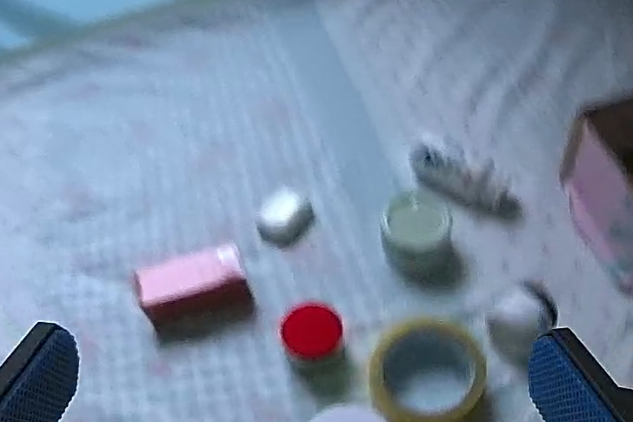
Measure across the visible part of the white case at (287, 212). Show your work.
Actual size ≈ 6.1 cm
Edges: (262, 238), (303, 197)
Apparent size = sqrt((303 - 262)^2 + (238 - 197)^2) = 58 px
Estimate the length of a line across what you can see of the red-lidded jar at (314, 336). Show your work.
Actual size ≈ 5.1 cm
Edges: (281, 338), (342, 336)
Apparent size = sqrt((342 - 281)^2 + (338 - 336)^2) = 61 px
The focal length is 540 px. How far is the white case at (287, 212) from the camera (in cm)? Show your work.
Distance = focal length * actual size / apparent size = 540 * 6.1 / 58 = 56.8 cm
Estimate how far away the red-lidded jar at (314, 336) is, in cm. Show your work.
Distance = focal length * actual size / apparent size = 540 * 5.1 / 61 = 45.1 cm
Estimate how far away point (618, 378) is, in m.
0.396
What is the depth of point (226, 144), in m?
0.638
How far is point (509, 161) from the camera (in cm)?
57.7
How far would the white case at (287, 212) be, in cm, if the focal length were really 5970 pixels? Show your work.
Distance = focal length * actual size / apparent size = 5970 * 6.1 / 58 = 627.9 cm
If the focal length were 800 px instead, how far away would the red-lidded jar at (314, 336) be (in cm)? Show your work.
Distance = focal length * actual size / apparent size = 800 * 5.1 / 61 = 66.9 cm
